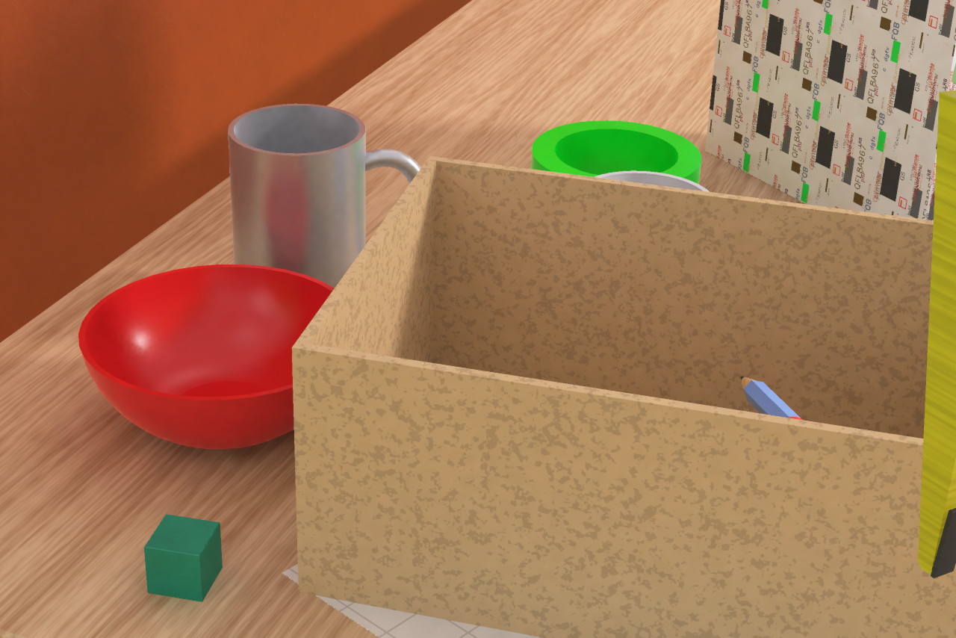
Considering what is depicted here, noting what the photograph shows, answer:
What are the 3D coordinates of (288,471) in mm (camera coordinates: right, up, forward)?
(-90, -72, 787)

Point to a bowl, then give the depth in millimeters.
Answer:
[203, 352], 859 millimeters

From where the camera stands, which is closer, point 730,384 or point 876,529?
point 876,529

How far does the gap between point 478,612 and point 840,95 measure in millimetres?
478

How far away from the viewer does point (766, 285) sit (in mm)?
802

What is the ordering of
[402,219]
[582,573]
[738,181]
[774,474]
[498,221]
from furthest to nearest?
[738,181]
[498,221]
[402,219]
[582,573]
[774,474]

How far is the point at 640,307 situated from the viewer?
2.705 ft

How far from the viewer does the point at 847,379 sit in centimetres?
81.4

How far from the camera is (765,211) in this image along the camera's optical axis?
78.4cm

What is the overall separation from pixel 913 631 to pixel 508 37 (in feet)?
2.618

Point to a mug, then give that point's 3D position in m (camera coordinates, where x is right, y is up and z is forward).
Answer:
[302, 190], at (-0.091, 0.067, 0.864)

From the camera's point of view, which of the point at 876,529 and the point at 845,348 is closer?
the point at 876,529

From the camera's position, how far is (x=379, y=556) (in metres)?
0.687

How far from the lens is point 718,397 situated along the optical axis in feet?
2.746

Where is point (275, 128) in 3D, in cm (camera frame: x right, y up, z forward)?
(-11.2, 10.6, 91.8)

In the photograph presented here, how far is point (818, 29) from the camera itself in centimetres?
102.4

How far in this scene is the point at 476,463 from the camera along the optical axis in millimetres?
653

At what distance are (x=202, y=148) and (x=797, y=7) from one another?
467mm

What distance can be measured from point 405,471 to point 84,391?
25.1 cm
